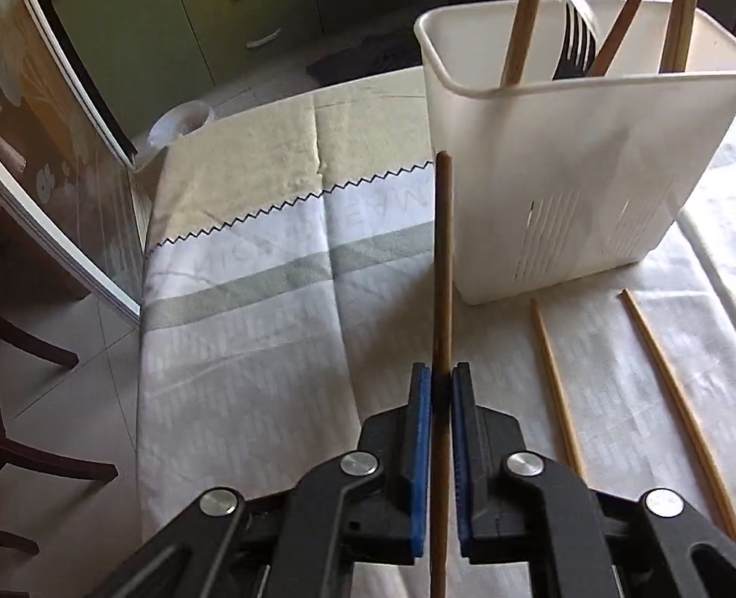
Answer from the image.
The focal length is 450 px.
lens-to-spot at pixel [532, 300] distance (cm) = 25.0
depth of the spot at pixel [335, 504] (cm) = 7.2
closest to lens, the spot at pixel [201, 144] or the spot at pixel [496, 281] = spot at pixel [496, 281]
the spot at pixel [690, 23] distance from viewpoint (cm) = 13.7
the spot at pixel [725, 408] observed depth (cm) = 19.5
